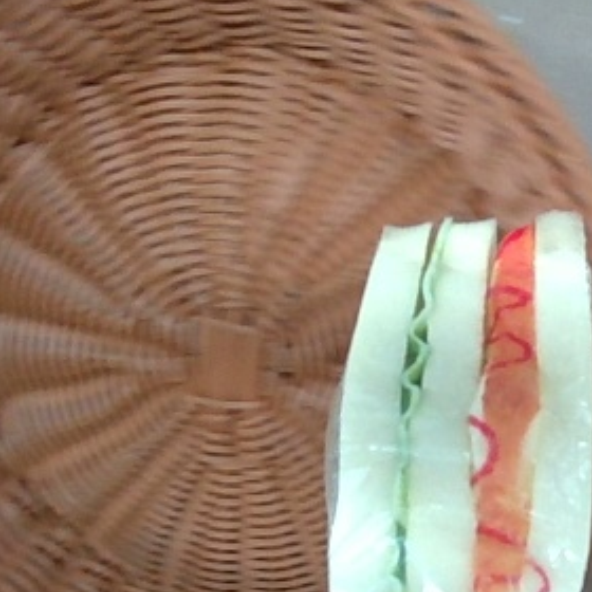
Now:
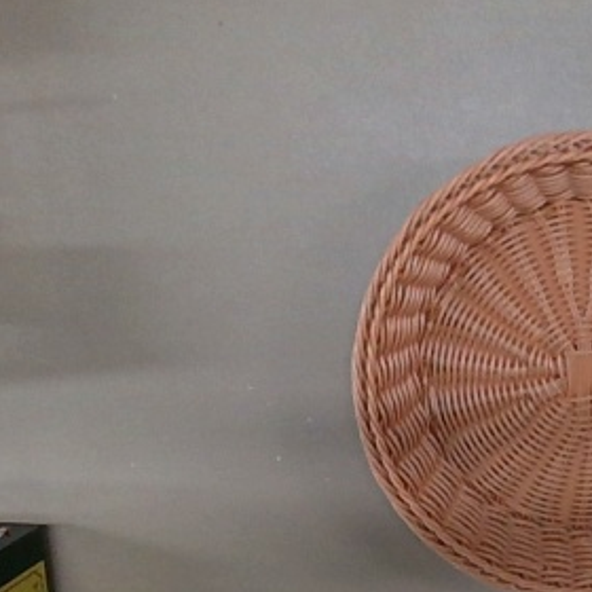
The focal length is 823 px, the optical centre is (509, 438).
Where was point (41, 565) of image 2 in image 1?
out of view
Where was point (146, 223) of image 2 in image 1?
out of view
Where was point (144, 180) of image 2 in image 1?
out of view
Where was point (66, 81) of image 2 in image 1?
out of view
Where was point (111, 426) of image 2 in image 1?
out of view
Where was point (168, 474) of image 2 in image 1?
out of view
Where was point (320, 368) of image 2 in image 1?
out of view
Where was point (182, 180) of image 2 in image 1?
out of view
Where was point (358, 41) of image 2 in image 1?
out of view
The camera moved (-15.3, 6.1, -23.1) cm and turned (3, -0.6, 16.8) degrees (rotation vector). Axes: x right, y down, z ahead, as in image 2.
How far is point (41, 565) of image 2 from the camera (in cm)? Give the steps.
Match in image 1: out of view, so can't triangulate
Depth by eye ≈ 57.2 cm
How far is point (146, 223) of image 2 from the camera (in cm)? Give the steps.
Match in image 1: out of view, so can't triangulate
Depth by eye ≈ 53.7 cm
